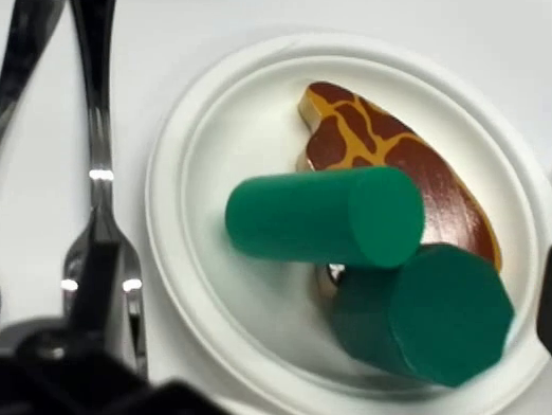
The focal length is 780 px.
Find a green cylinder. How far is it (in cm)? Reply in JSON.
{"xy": [341, 215], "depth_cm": 20.5}
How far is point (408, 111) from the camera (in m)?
0.297
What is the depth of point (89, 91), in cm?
27.9
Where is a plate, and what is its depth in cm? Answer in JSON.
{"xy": [233, 136], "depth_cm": 27.9}
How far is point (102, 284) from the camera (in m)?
0.135
